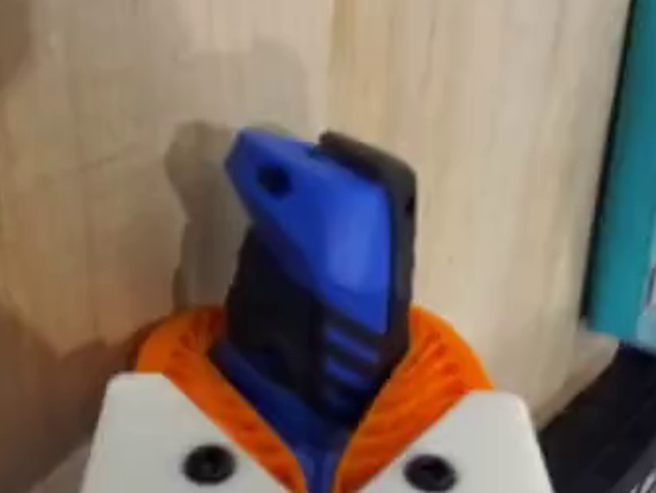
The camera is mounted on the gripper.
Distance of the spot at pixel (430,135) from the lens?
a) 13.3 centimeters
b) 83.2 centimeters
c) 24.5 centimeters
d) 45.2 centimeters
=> c
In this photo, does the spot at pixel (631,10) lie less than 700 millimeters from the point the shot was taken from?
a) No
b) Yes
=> b
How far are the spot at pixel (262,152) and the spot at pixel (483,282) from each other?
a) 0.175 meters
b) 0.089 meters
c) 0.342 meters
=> a
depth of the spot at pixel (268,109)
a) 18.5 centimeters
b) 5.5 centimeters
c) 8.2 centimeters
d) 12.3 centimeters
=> a
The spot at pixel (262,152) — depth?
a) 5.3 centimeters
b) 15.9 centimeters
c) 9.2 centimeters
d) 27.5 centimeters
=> b
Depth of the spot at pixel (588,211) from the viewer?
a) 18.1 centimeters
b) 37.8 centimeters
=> b
